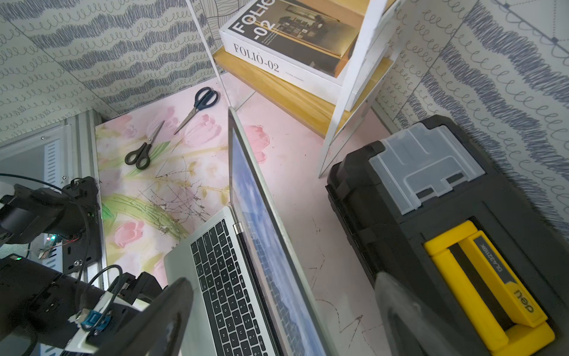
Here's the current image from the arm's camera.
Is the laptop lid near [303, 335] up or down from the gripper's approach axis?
Down.
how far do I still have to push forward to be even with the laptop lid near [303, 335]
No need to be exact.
0.01 m.
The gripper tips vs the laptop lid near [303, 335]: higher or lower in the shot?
Higher.
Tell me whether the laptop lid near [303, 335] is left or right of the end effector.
Right.
